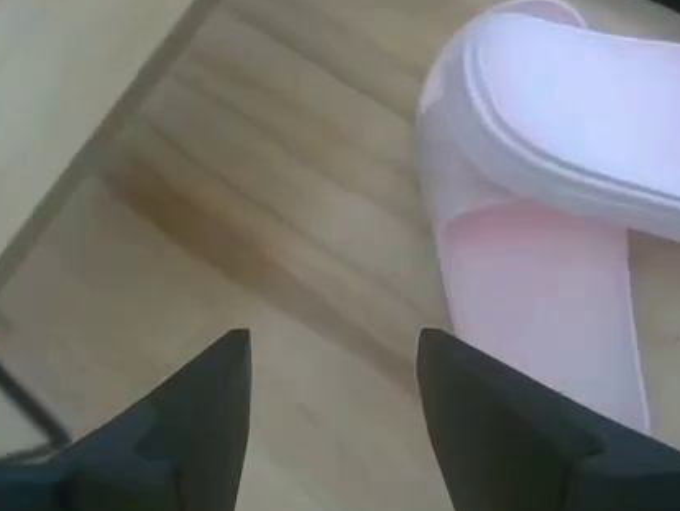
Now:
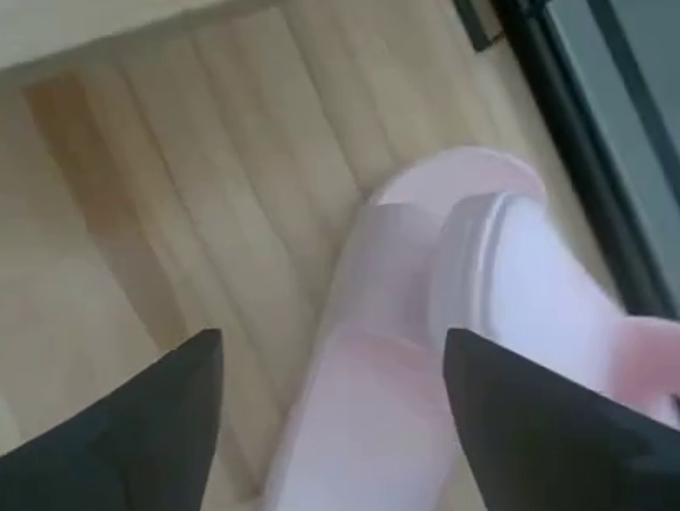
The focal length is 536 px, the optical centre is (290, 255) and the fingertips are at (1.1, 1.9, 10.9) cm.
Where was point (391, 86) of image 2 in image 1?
[386, 24]
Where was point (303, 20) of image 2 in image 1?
[272, 21]
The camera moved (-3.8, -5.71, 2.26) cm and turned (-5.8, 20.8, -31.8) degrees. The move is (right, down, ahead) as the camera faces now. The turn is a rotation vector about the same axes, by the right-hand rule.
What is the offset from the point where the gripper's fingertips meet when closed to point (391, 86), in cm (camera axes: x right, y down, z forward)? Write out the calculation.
Same point in image 1: (386, 24)
Lens distortion: small
Corrected for the turn = (386, 24) rotated by (5.8, -20.8, 31.8) degrees = (323, 4)
Disparity in y = 4 - 86 = -82 px
Pixels from centre = 4 - 255 = -251 px
Depth = (focal length · move down - pixels from centre · move ahead) / disparity = (536 · (-5.71) - (-251) · 2.26) / (-82) = (-3060.56 - (-567.26)) / (-82) = -2493.3 / (-82) = 30.4 cm
Right of the camera = (x - centre x) · depth / focal length = (391 - 290) · 30.4 / 536 = 5.7 cm
Down from the camera = (y - centre y) · depth / focal length = (86 - 255) · 30.4 / 536 = -9.6 cm
Offset = (right, down, depth) - fingertips = (5.7, -9.6, 30.4) - (1.1, 1.9, 10.9) = (4.6, -11.5, 19.5) cm
Between the fingers? no
